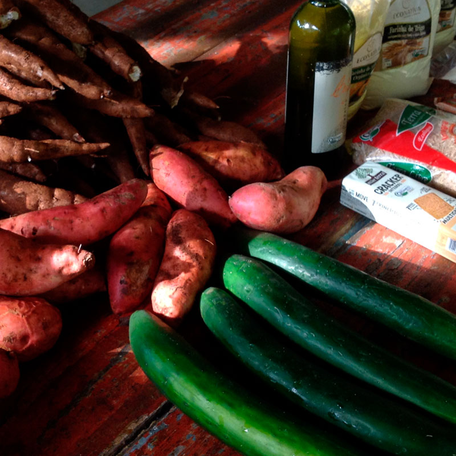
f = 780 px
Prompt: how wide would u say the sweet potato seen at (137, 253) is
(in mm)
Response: 56

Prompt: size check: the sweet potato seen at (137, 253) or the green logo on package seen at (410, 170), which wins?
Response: sweet potato

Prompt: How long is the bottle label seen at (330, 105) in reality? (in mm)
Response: 103

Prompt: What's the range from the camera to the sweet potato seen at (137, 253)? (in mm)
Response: 817

